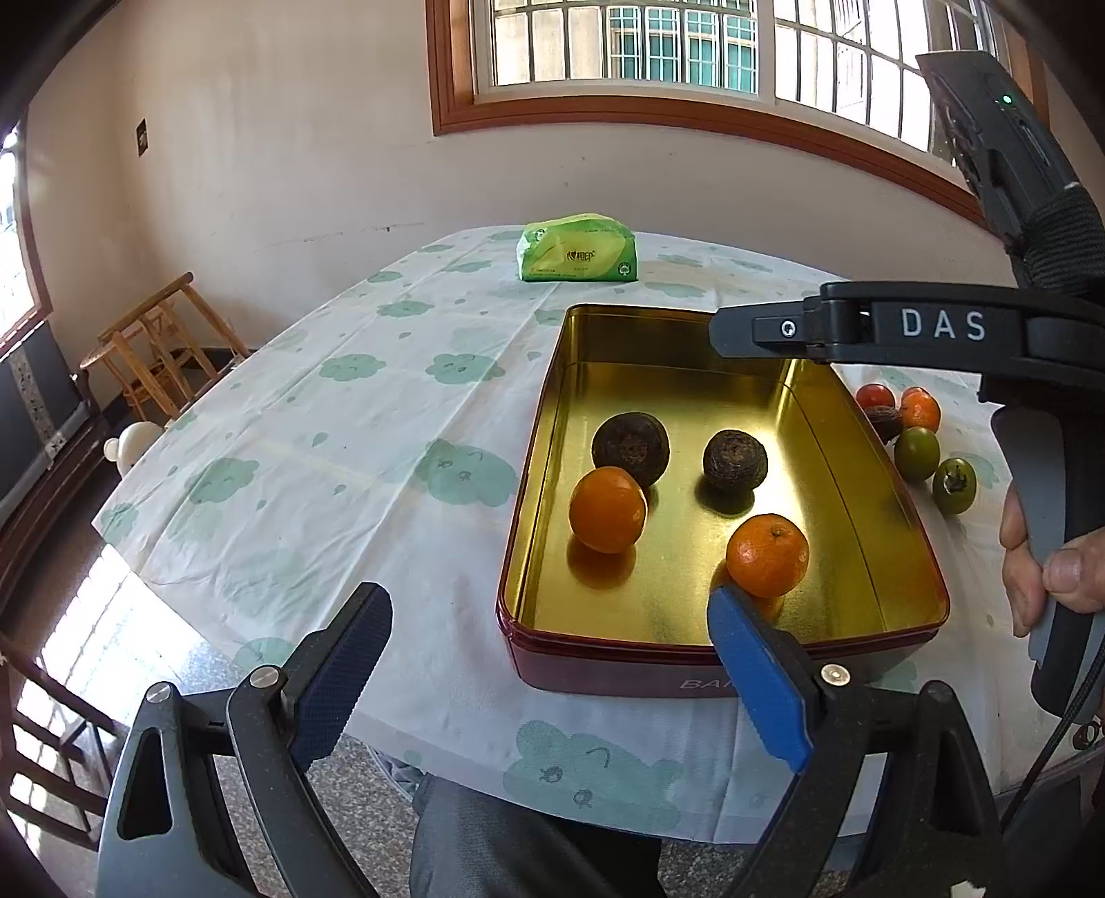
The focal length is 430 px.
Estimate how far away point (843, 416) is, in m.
0.208
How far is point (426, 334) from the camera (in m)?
0.366
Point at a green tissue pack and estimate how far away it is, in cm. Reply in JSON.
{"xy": [577, 247], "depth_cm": 43.2}
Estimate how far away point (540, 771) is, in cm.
12.6
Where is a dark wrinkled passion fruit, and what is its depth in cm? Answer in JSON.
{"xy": [630, 441], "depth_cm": 20.9}
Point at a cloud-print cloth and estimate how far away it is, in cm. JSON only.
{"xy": [366, 444], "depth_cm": 25.7}
